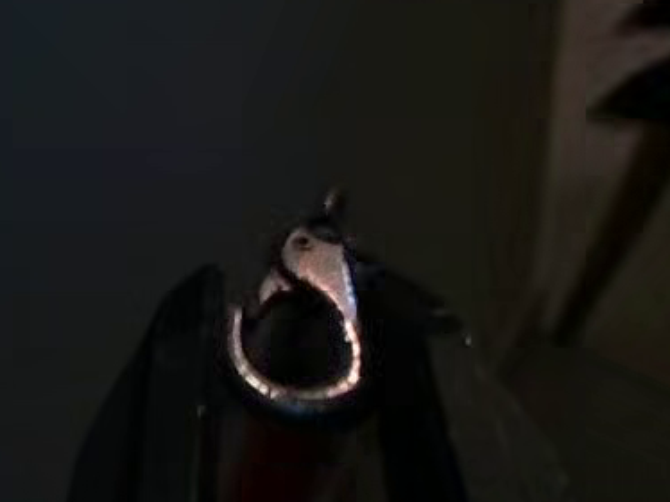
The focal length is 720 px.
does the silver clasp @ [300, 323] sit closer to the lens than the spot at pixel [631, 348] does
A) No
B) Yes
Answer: B)
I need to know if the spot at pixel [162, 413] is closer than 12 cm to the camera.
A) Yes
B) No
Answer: A)
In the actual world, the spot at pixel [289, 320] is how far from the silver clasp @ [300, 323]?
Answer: 2 mm.
